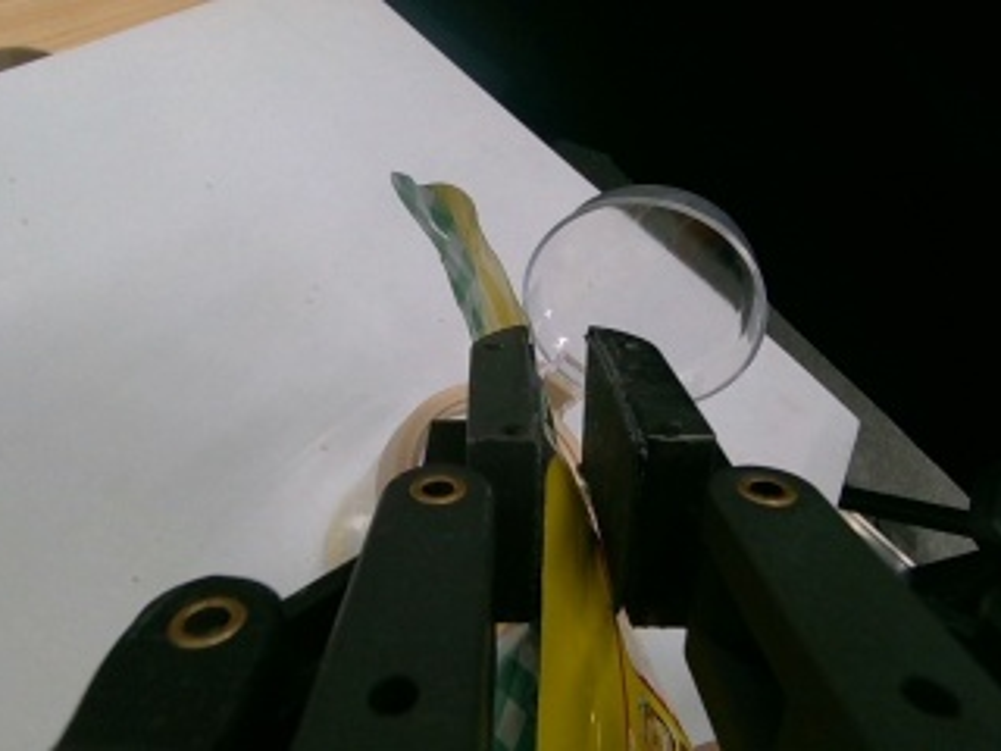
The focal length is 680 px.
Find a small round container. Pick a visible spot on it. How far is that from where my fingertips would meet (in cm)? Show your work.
Where the fingertips would meet: pixel (551, 387), depth ≈ 11.2 cm
Small round container: pixel (639, 267), depth ≈ 22.1 cm
Ahead = object depth - fingertip depth = 22.1 - 11.2 = 10.9 cm
Right of the fingertips ≈ 3.8 cm
Down from the fingertips ≈ -3.7 cm
Straight-line distance = √(ahead² + right² + down²) = √(10.9² + 3.8² + (-3.7)²) = 12.1 cm
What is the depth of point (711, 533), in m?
0.07
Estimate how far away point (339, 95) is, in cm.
42.1
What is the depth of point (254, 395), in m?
0.31
